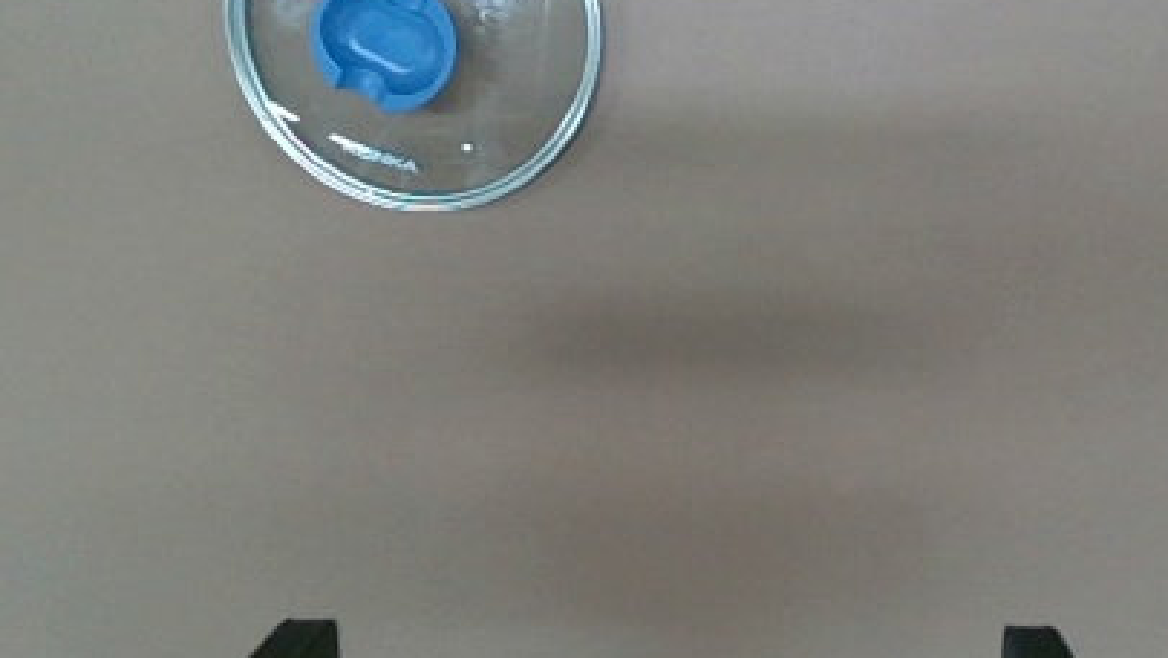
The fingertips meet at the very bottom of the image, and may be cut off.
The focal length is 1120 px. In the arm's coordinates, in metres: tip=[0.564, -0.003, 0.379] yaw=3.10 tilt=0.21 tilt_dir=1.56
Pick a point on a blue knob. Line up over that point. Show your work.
Blue knob: pixel (382, 24)
Where the gripper would land: (717, 113)
Error right in the picture: about -0.138 m
Error up in the picture: about 0.052 m
Picture right, in the arm's axes = (cos(yaw), sin(yaw)) = (cos(3.10), sin(3.10)) = (-0.999, 0.042)
Picture up, in the arm's axes = (-sin(yaw), cos(yaw)) = (-0.042, -0.999)
Move = error right * picture right + error up * picture up = -0.138 * (-0.999, 0.042) + 0.052 * (-0.042, -0.999) = (0.136, -0.058) m
New position = tip + move = (0.564, -0.003) + (0.136, -0.058) = (0.700, -0.061) m
Length of the move = sqrt(0.136^2 + (-0.058)^2) = 0.148 m
Lined up before moving (within 0.02 m)? 0.148 >= 0.02, so no
